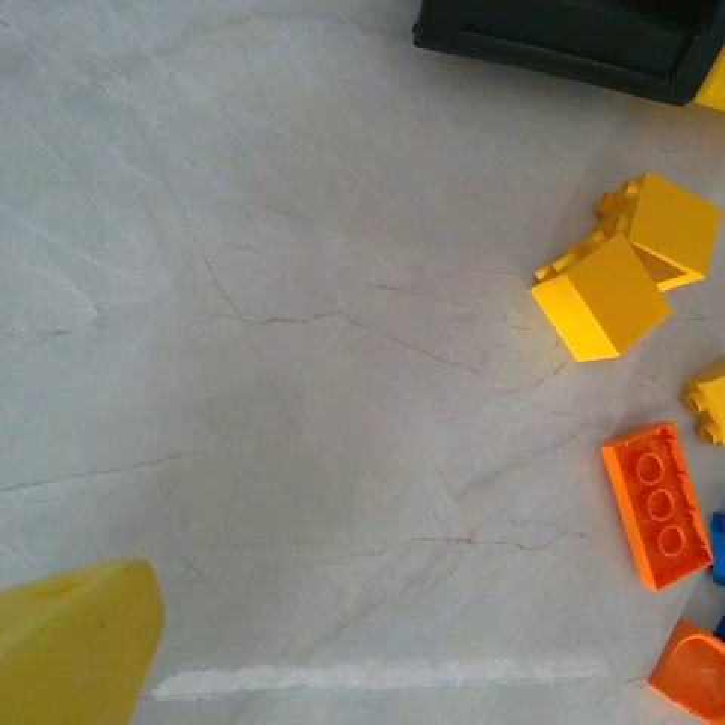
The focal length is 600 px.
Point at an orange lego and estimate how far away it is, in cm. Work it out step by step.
Pixel: (659, 502)
Edge pixels: (635, 433), (680, 579)
Apparent size = sqrt((680 - 635)^2 + (579 - 433)^2) = 153 px
Physical size ≈ 6.4 cm
Depth = focal length * physical size / apparent size = 600 * 6.4 / 153 = 25.1 cm
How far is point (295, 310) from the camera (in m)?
0.221
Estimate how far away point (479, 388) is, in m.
0.241
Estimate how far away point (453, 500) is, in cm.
23.4
